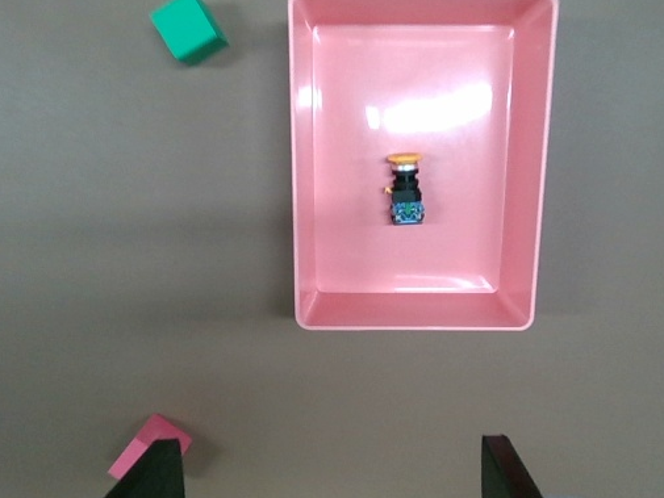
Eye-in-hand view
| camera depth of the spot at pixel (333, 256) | 0.601 m |
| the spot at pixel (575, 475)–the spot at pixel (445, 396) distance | 0.209 m |
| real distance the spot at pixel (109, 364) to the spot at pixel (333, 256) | 0.315 m |
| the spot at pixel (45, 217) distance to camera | 0.617 m |
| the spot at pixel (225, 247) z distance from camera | 0.608 m |
